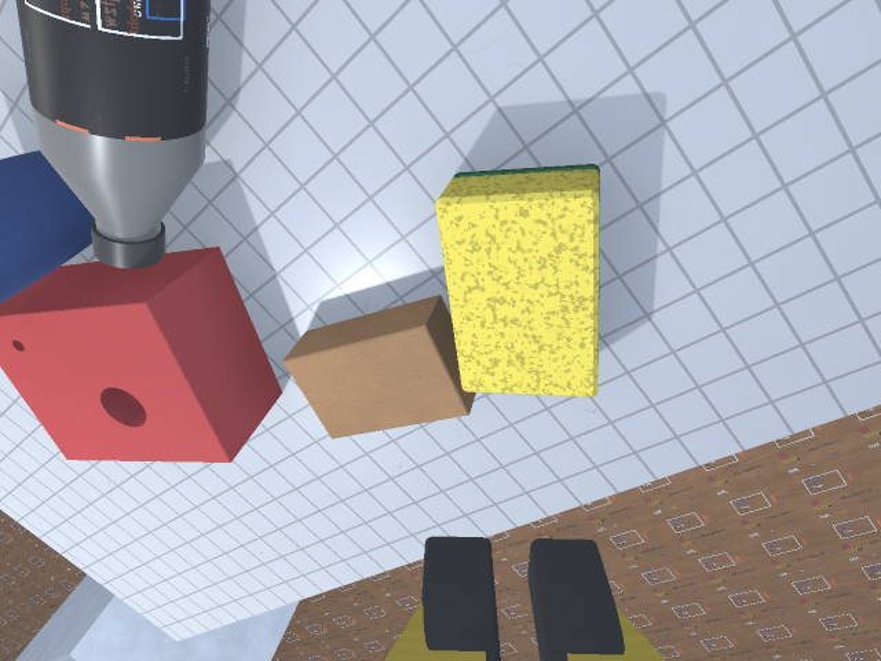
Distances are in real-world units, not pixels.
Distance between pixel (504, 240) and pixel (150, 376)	17.9 centimeters
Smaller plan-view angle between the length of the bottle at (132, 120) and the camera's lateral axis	74 degrees
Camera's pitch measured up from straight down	36 degrees
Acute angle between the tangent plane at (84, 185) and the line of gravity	61 degrees
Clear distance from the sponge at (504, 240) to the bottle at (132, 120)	10.1 centimeters
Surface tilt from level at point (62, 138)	3 degrees
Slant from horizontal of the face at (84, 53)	17 degrees
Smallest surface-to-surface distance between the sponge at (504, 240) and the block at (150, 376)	12.2 centimeters
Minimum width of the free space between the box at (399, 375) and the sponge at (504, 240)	0.4 centimeters
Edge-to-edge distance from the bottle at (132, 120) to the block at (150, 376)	0.7 centimeters
